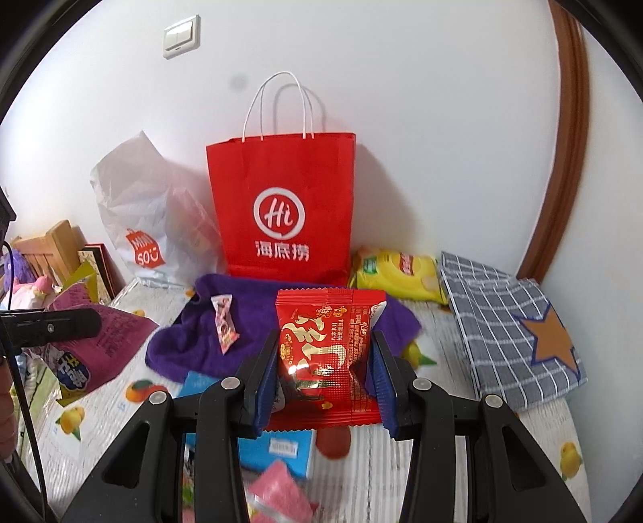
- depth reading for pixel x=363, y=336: 0.103 meters.
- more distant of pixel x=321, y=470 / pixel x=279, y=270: Pixel x=279, y=270.
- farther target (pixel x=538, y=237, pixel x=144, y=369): Pixel x=538, y=237.
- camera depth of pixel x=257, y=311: 0.403 meters.
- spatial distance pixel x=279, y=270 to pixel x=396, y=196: 0.255 meters.
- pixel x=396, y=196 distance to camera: 0.440 meters.
